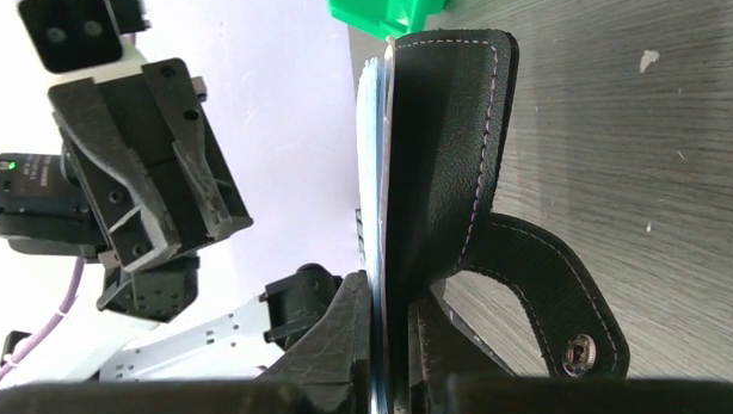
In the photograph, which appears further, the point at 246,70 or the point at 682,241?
the point at 246,70

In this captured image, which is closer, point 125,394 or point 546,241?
point 125,394

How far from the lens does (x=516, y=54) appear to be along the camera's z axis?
0.110 m

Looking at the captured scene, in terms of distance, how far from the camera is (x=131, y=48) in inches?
12.28

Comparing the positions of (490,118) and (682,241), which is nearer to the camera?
(490,118)

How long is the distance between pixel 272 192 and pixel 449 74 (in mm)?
728

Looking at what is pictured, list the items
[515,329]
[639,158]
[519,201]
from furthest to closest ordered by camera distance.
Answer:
[515,329] > [519,201] > [639,158]

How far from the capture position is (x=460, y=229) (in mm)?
117

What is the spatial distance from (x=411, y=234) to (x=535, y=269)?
0.110 feet

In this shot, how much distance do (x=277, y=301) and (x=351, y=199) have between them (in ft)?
1.116

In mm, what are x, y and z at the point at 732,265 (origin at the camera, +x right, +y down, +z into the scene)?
(117, 19, 155)

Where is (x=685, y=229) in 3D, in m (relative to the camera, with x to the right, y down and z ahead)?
(0.112, 0.008, 0.172)

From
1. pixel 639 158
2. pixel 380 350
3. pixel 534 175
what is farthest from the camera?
pixel 534 175

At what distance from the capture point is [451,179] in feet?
0.375

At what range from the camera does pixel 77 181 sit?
337 mm

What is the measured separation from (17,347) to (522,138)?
49.8cm

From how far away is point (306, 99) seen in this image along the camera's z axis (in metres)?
0.800

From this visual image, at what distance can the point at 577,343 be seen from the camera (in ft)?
0.381

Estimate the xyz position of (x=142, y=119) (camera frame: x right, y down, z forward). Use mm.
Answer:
(-119, -46, 286)

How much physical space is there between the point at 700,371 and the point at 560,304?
98 mm

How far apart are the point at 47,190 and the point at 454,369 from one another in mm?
331

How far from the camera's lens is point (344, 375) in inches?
3.06

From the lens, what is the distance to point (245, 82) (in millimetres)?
777
